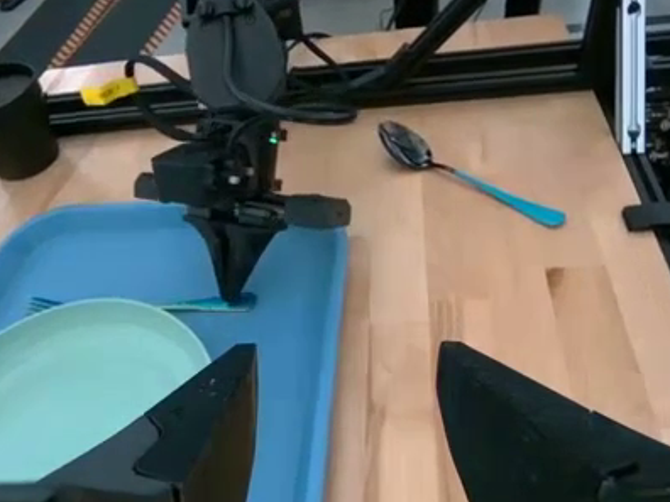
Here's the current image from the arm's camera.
1. How far are the pincers' tips from the handle @ (542, 213), in inches?
Roughly 16.7 inches.
2. Work out how much the end effector should move sideways and vertically to point at the plate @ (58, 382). I need it in inches.
8.1 inches to the left; 7.0 inches down.
3. Along the tool's pointing axis, how far past the tip is the plate, in inches?
Roughly 11.6 inches.
